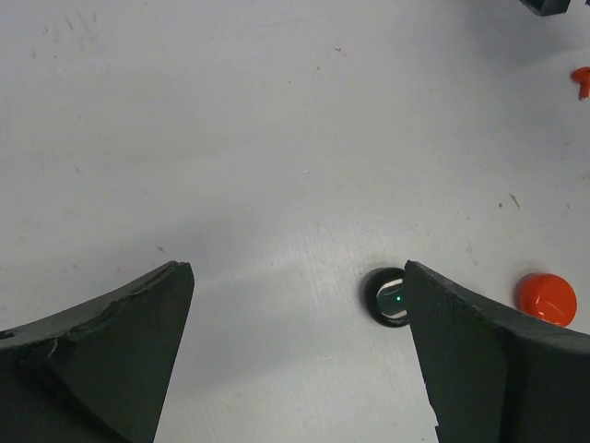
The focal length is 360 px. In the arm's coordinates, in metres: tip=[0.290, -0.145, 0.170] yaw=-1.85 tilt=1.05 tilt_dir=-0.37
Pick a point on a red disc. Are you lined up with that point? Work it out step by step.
Red disc: pixel (546, 295)
Where the gripper would land if it went straight down: (267, 277)
Gap right in the image ≈ 0.238 m
Gap up in the image ≈ -0.014 m
Image right, in the arm's axes = (cos(yaw), sin(yaw)) = (cos(-1.85), sin(-1.85)) = (-0.276, -0.961)
Image up, in the arm's axes = (-sin(yaw), cos(yaw)) = (0.961, -0.276)
Move = gap right · image right + gap up · image up = 0.238 · (-0.276, -0.961) + (-0.014) · (0.961, -0.276) = (-0.079, -0.225) m
Goal = tip + move = (0.290, -0.145) + (-0.079, -0.225) = (0.211, -0.370) m
Distance to move = √((-0.079)² + (-0.225)²) = 0.238 m
Lined up (within 0.02 m)? 0.238 ≥ 0.02, so no
